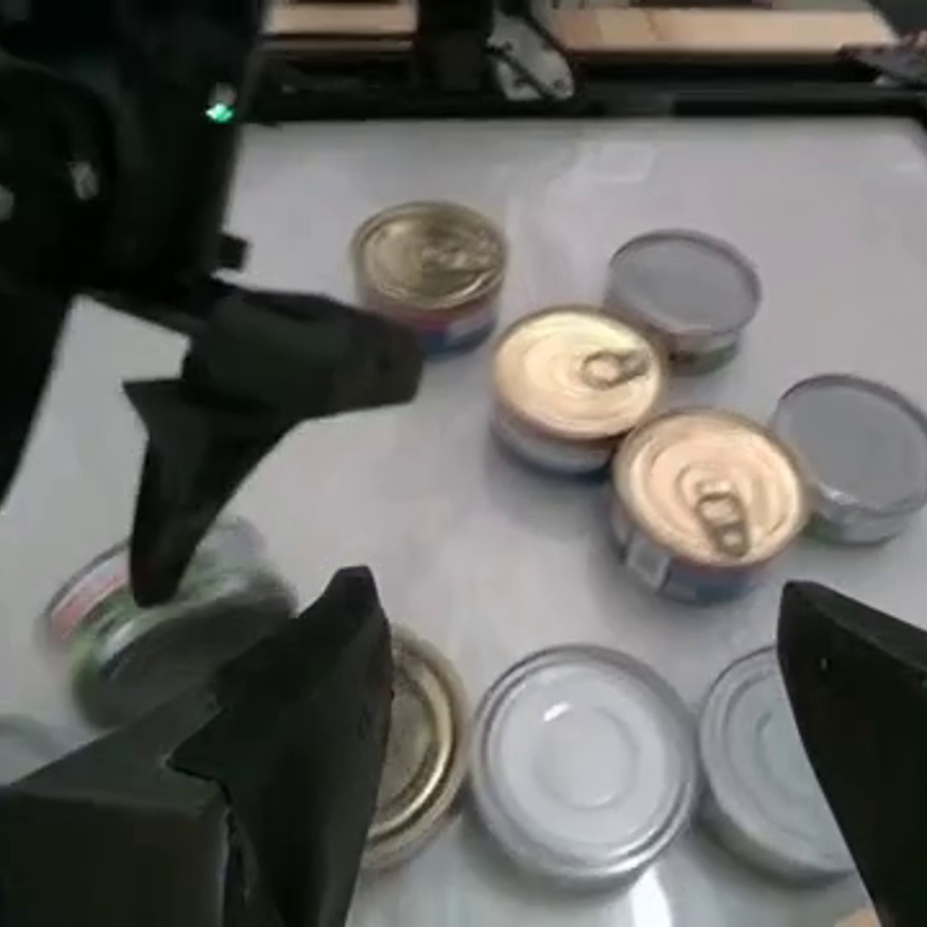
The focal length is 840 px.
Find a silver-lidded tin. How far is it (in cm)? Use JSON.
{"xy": [686, 287], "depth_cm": 46.2}
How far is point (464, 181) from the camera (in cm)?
56.0
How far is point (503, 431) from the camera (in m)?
0.41
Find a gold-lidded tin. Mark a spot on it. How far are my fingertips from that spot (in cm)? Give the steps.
Where the fingertips would meet: at (595, 610), depth ~ 10.9 cm
Gold-lidded tin: at (706, 477), depth ~ 37.1 cm
Ahead = object depth - fingertip depth = 37.1 - 10.9 = 26.2 cm
Right of the fingertips ~ 7.5 cm
Down from the fingertips ~ -1.4 cm
Total distance = sqrt(ahead**2 + right**2 + down**2) = sqrt(26.2**2 + 7.5**2 + (-1.4)**2) = 27.3 cm
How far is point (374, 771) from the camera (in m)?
0.10
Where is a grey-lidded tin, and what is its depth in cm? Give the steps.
Position in the image: (583, 755)
Opposite edges: (472, 767), (696, 767)
Apparent size = 696 - 472 = 224 px
True size ~ 8.2 cm
Depth = focal length * true size / apparent size = 840 * 8.2 / 224 = 30.7 cm
